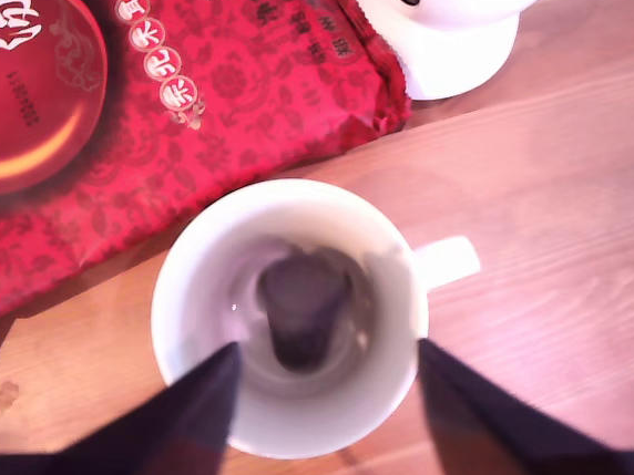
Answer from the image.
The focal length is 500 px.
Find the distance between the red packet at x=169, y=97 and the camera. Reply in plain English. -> The red packet at x=169, y=97 sits about 19.2 cm away.
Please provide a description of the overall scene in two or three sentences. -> A white mug with a handle stands on a wooden surface, viewed from above, with a dark, blurry shape visible inside it. Behind it lies a red patterned packet bearing printed characters, with a round red object at the upper left and part of a white object at the top right. Two dark, blurred gripper fingers extend into view from the bottom edge.
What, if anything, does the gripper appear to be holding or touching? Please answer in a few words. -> Possibly the white mug's rim
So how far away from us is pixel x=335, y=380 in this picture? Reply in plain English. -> Approximately 17.8 cm.
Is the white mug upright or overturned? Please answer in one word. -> Upright
